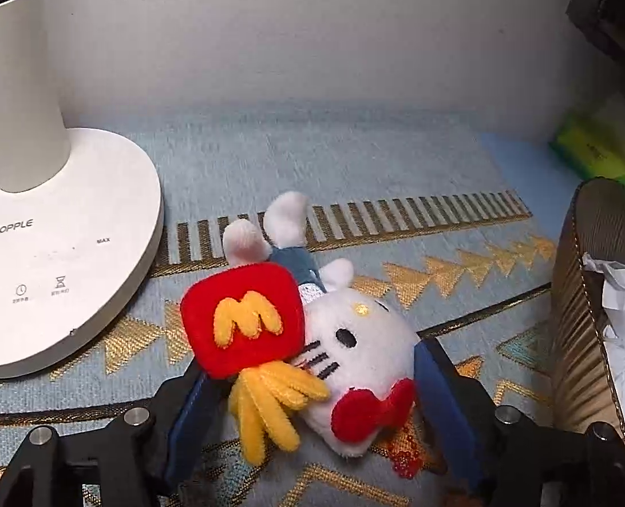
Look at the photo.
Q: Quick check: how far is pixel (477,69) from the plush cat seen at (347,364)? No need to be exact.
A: Pixel (477,69) and the plush cat seen at (347,364) sit about 291 millimetres from each other.
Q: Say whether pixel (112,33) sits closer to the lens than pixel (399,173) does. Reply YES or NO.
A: YES
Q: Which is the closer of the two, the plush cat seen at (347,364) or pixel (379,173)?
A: Comparing the plush cat seen at (347,364) with pixel (379,173), the nearer to the camera is the plush cat seen at (347,364).
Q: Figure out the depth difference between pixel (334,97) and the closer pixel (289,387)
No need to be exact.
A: From the viewpoint, pixel (334,97) is farther than pixel (289,387) by approximately 161 millimetres.
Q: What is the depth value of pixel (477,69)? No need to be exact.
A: The camera sees pixel (477,69) at a depth of 261 millimetres.
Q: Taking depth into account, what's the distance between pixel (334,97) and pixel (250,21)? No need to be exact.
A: A straight line from pixel (334,97) to pixel (250,21) would be 90 millimetres long.
